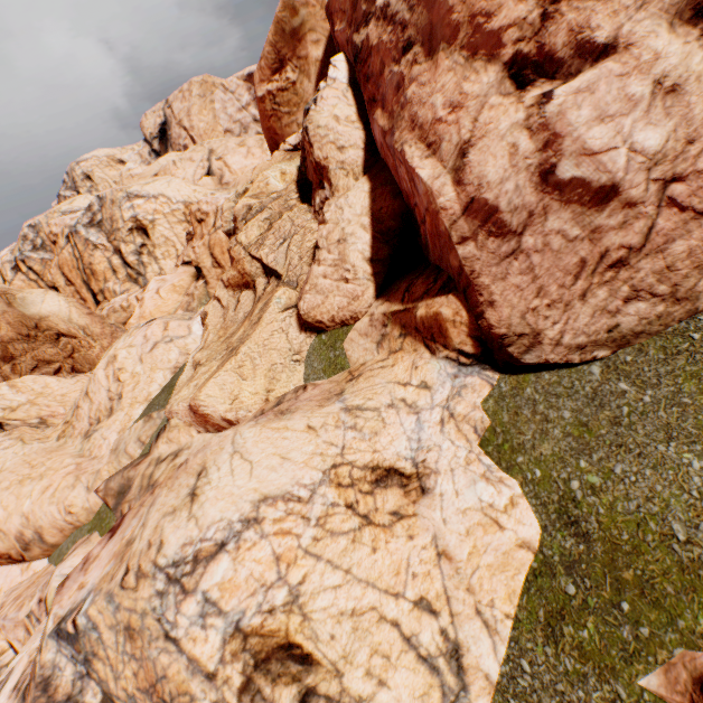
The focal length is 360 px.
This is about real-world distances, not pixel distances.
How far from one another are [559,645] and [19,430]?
49.9 ft

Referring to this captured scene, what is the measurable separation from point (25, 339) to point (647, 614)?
1046 inches

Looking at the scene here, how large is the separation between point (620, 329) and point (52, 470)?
12554mm

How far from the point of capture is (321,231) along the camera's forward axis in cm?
621

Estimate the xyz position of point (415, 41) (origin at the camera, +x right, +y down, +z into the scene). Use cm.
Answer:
(86, -414, 476)

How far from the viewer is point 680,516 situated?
289 cm

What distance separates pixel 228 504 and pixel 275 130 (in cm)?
949

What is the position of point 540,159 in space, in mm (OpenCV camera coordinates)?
(1833, -1866, 3459)

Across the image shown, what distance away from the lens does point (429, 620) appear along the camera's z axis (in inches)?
135

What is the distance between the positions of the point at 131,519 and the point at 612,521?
16.1 ft

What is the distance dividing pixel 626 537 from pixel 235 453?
384 cm

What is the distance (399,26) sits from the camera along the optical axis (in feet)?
16.7

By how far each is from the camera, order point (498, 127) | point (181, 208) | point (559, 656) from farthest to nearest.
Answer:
1. point (181, 208)
2. point (498, 127)
3. point (559, 656)

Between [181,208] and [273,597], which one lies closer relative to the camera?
[273,597]

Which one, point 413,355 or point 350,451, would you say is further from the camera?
point 413,355

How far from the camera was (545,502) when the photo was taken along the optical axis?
3597 mm

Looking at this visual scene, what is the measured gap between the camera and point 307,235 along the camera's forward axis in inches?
284

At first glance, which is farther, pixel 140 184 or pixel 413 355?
pixel 140 184

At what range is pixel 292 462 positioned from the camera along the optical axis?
3839 mm

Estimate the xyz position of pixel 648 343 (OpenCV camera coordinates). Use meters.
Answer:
(2.90, -0.08, 3.48)

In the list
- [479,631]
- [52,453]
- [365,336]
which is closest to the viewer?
[479,631]

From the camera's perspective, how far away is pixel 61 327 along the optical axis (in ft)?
74.9

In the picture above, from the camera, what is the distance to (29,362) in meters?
19.3
